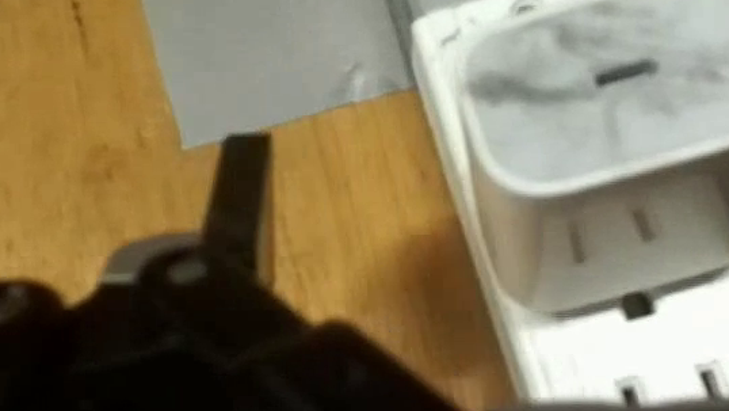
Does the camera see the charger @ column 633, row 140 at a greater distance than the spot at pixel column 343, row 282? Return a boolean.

false

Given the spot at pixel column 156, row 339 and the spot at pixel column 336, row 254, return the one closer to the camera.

the spot at pixel column 156, row 339

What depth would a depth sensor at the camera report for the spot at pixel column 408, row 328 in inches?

7.6 inches

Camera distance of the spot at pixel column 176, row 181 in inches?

8.3 inches

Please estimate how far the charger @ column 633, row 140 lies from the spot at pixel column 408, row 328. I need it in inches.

3.1 inches

